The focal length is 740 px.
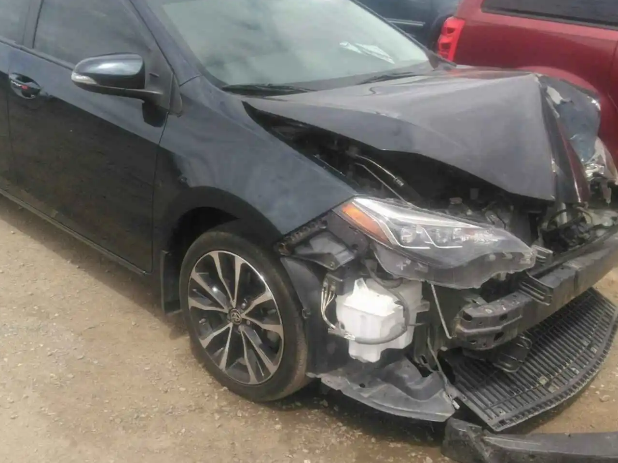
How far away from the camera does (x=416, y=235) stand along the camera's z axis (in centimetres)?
244

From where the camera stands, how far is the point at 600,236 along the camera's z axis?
311cm

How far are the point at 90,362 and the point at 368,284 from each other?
1467 mm

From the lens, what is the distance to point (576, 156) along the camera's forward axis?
307 centimetres

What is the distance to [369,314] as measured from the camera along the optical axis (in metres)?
2.48

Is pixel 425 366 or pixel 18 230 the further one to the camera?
pixel 18 230

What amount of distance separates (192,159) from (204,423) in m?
1.05

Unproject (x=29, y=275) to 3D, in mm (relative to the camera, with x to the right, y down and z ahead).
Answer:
(-1555, 244, 4090)

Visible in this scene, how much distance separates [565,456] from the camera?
256cm

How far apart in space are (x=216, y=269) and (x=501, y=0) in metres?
3.55

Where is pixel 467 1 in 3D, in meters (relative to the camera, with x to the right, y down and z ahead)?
(1.20, -1.75, 5.57)

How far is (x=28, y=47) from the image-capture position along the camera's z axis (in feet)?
12.7

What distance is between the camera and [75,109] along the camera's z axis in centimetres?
350

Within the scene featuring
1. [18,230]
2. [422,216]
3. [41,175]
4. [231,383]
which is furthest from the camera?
[18,230]

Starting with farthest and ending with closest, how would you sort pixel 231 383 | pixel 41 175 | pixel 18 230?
pixel 18 230 → pixel 41 175 → pixel 231 383

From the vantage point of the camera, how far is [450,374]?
2744mm

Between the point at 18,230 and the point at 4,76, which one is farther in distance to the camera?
the point at 18,230

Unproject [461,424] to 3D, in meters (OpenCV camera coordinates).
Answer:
(0.55, 0.69, 2.65)

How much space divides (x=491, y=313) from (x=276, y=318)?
2.58 feet

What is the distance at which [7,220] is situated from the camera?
4.82 meters

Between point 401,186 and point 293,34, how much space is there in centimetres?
122

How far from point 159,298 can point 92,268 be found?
2.66 ft

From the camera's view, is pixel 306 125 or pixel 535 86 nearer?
pixel 306 125
